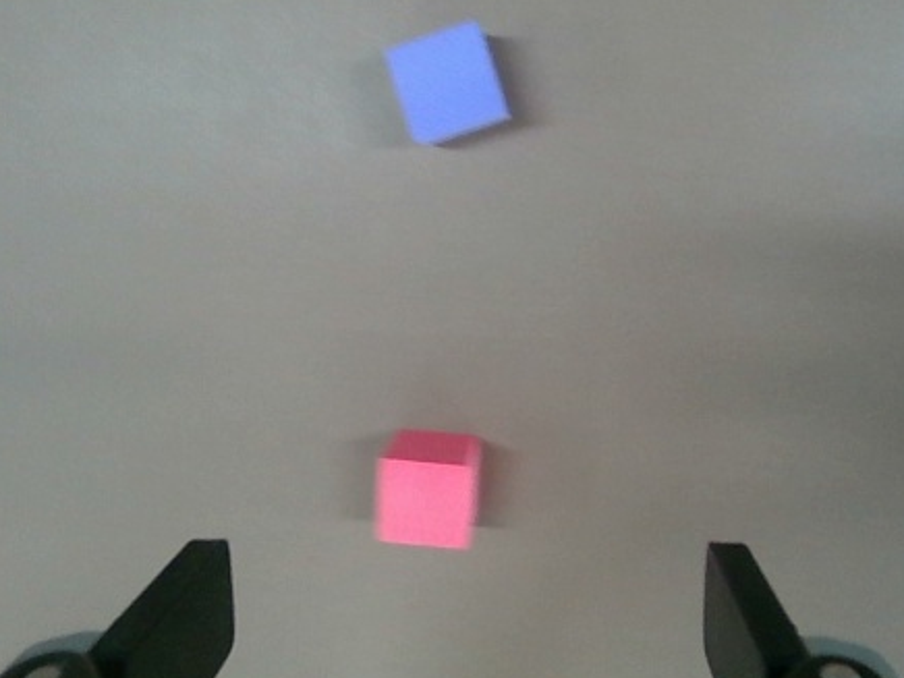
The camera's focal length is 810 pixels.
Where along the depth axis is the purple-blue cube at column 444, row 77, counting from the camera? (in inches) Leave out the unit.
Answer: 19.8
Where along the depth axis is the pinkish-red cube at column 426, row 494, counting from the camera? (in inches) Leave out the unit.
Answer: 21.8
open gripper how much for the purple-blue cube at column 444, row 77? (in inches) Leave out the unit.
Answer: 2.5
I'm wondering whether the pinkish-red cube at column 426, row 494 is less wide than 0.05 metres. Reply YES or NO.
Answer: NO
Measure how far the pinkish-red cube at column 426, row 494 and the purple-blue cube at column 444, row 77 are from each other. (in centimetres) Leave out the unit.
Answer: 27.9
